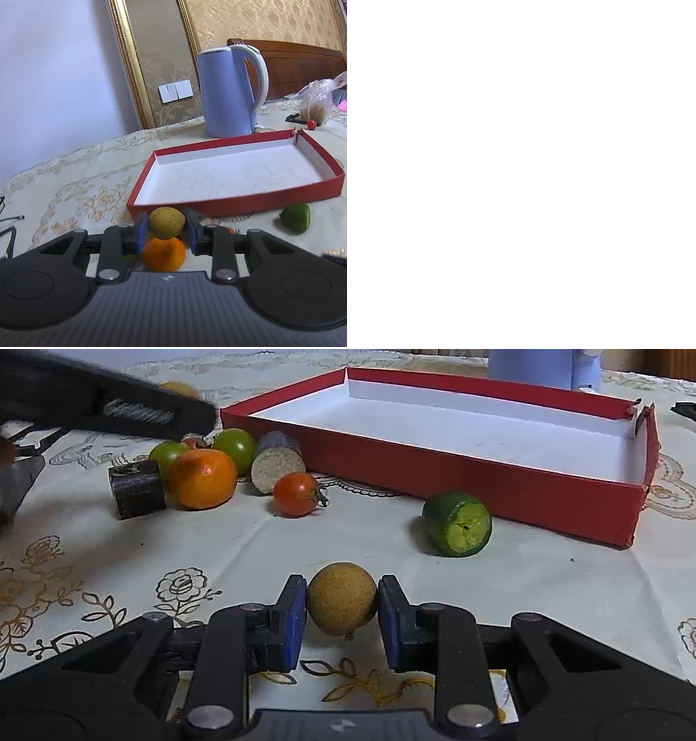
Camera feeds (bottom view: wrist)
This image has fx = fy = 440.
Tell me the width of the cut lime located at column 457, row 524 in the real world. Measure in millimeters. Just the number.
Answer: 35
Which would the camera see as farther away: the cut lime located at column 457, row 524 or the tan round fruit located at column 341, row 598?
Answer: cut lime
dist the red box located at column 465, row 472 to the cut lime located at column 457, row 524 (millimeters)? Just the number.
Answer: 43
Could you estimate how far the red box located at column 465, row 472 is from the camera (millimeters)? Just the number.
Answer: 237
